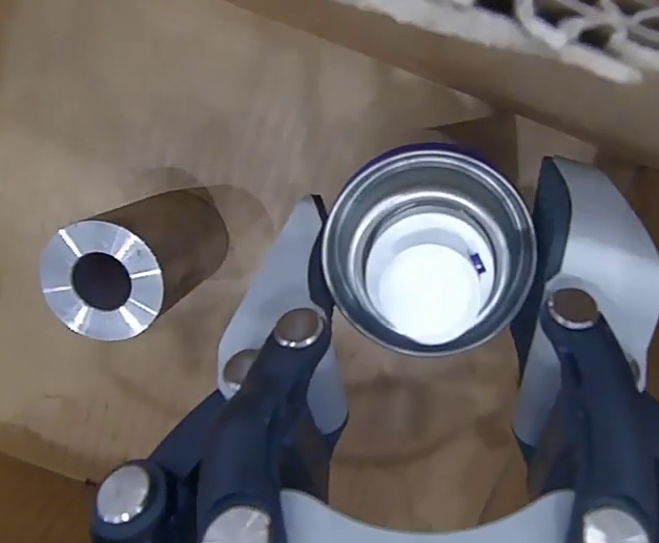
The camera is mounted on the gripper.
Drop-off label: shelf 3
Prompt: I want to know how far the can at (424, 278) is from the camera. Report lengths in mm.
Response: 85

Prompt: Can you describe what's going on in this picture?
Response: A robot gripper has its two fingers on either side of a round metal container, with a hollow metal cylinder standing to the left on a brown surface.

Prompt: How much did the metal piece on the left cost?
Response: Can't tell from the photo.

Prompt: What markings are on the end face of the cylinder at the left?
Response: Bright lines radiating from the hole

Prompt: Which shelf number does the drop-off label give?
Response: The label gives shelf 3.

